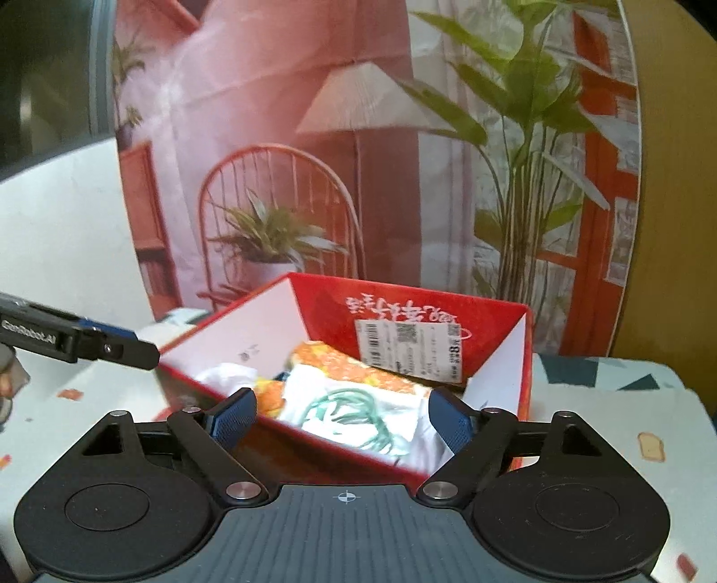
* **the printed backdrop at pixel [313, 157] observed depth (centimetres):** 57
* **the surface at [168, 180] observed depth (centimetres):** 72
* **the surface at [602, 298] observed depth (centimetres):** 46
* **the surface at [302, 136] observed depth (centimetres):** 56
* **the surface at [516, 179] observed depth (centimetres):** 45
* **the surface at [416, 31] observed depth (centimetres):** 39
